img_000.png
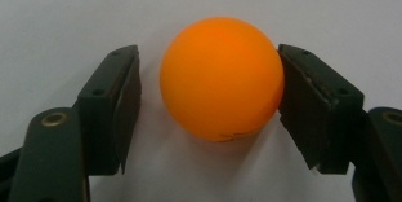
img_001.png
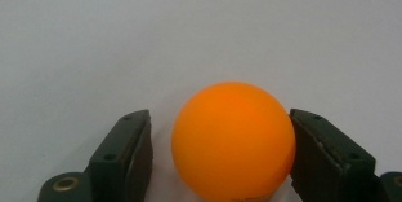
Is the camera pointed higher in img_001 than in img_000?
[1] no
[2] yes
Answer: [2]
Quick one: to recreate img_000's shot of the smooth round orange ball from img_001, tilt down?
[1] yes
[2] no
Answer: [1]
